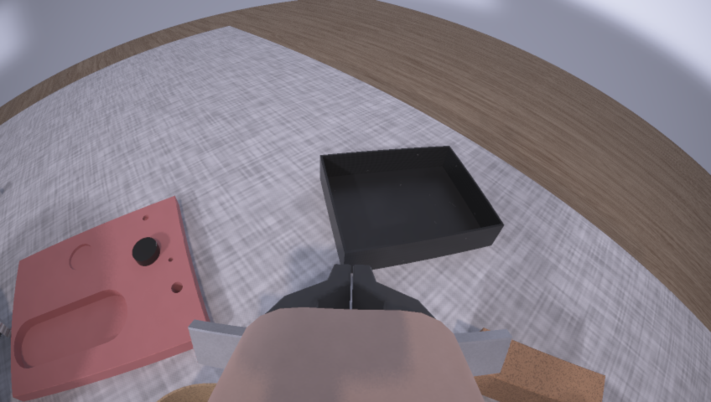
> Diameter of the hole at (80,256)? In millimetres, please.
30 mm.
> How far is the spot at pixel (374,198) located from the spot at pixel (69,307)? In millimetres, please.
312 mm.
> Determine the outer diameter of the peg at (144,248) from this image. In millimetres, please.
25 mm.
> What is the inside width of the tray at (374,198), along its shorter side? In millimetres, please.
114 mm.
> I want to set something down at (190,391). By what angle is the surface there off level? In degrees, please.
86 deg.
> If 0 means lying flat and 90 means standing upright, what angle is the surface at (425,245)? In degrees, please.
90 deg.
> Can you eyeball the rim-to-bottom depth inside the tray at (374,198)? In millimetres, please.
28 mm.
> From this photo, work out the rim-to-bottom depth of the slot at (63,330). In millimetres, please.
10 mm.
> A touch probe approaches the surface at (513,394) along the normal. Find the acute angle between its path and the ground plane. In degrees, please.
0 deg.
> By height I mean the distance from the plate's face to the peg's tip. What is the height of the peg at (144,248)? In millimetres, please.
8 mm.
